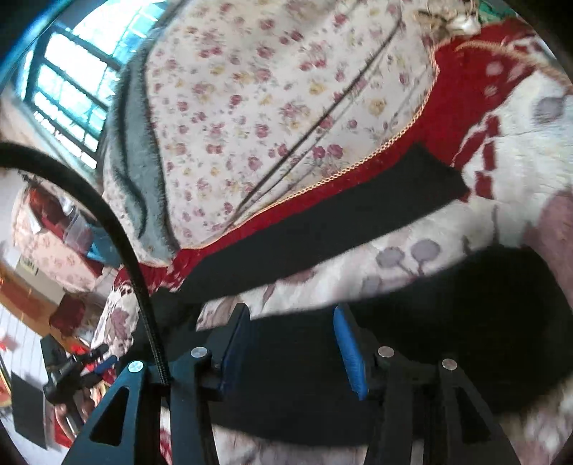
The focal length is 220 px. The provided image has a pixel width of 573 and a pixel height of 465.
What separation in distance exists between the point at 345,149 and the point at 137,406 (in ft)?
1.163

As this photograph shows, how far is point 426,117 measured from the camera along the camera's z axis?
20.3cm

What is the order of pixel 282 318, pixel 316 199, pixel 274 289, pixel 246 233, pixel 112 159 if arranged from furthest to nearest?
1. pixel 112 159
2. pixel 246 233
3. pixel 316 199
4. pixel 274 289
5. pixel 282 318

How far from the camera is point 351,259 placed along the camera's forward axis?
0.201 metres

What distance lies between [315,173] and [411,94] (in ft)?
0.667

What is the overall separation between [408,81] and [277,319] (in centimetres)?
34.6

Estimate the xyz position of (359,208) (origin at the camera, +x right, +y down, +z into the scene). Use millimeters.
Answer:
(79, -50, 233)

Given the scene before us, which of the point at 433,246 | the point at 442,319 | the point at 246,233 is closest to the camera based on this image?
the point at 442,319

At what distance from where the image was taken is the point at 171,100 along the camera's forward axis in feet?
1.201

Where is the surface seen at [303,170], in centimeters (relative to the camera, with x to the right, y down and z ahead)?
(2.6, -13.7, 34.4)

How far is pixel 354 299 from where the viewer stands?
0.174 meters

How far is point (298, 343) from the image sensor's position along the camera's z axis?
6.92 inches

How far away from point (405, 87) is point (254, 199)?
32.9 centimetres

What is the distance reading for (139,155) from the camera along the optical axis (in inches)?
18.71

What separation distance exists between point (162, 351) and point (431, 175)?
0.268 m

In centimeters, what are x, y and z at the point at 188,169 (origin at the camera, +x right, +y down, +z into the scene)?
(-23.2, -19.8, 45.5)

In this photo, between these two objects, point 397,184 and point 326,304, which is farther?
point 397,184

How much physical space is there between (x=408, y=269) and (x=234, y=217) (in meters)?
0.374

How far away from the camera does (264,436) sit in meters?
0.134

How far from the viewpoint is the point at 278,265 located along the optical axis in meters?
0.251

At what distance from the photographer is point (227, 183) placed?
1.357ft

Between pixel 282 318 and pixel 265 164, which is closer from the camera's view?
pixel 282 318

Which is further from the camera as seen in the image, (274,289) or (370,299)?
(274,289)
